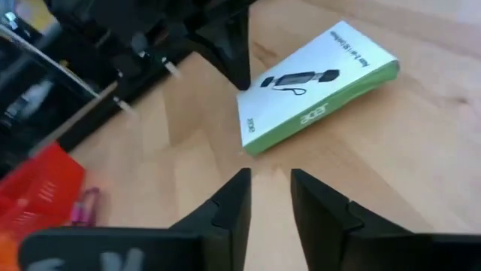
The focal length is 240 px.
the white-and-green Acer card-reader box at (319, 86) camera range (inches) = 7.3
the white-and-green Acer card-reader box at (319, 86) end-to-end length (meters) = 0.122
